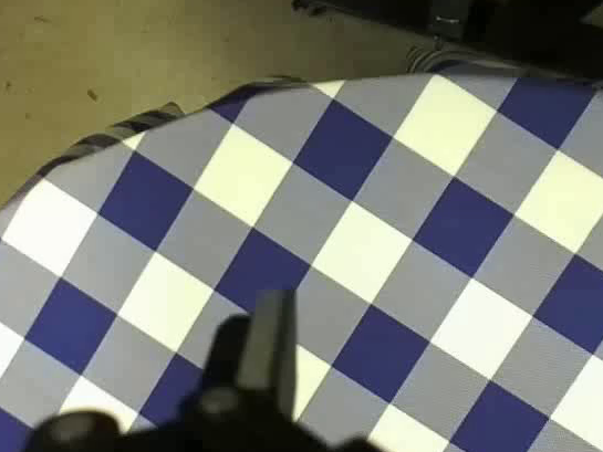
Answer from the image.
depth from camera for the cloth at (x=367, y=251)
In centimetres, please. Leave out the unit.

46.5

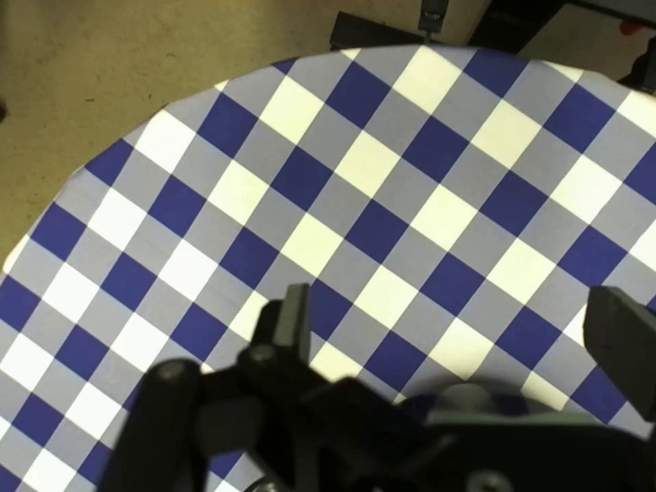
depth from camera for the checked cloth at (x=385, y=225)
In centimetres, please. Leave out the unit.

44.0

